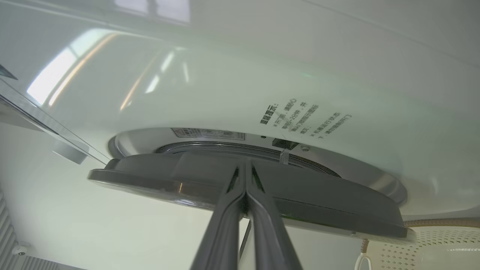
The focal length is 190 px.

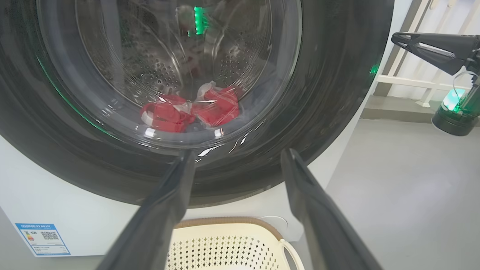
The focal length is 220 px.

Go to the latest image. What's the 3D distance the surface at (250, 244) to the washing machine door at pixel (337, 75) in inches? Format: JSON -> {"value_in": 15.1}
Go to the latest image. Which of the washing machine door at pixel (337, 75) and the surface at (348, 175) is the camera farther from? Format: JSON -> {"value": "surface at (348, 175)"}
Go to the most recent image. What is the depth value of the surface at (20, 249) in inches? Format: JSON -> {"value_in": 18.4}
